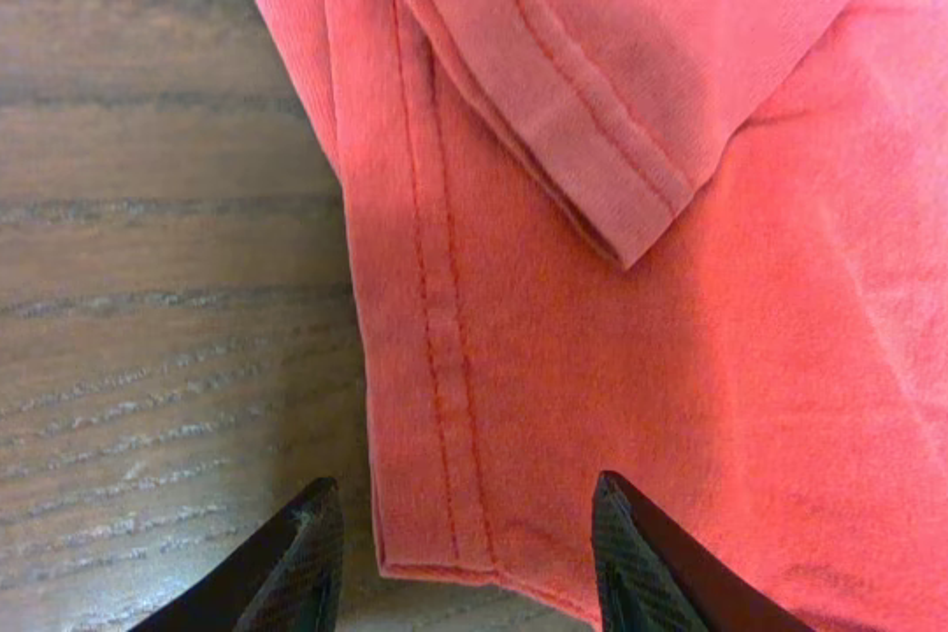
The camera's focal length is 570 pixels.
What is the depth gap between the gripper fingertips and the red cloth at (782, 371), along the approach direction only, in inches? About 0.8 in along the axis.
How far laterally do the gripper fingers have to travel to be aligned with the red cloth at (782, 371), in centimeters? About 5.9 cm to the right, I think.
